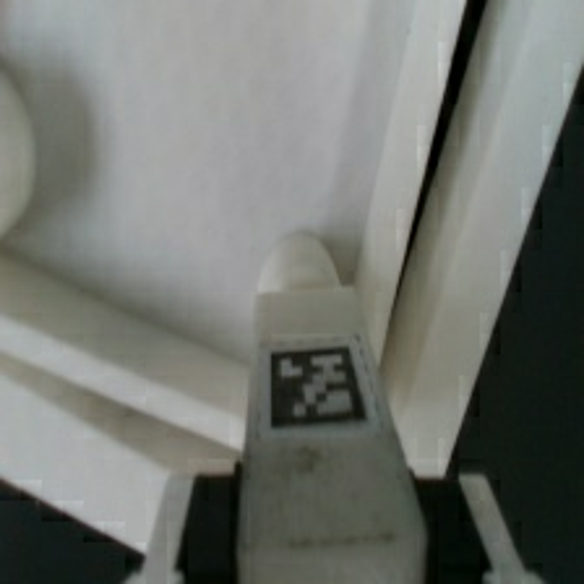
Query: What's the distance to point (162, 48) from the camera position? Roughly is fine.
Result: approx. 141 millimetres
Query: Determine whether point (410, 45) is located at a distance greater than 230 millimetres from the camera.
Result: no
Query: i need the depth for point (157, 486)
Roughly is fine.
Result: approx. 140 millimetres
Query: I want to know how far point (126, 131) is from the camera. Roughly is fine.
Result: approx. 144 millimetres
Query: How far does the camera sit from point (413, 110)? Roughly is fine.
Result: approx. 141 millimetres
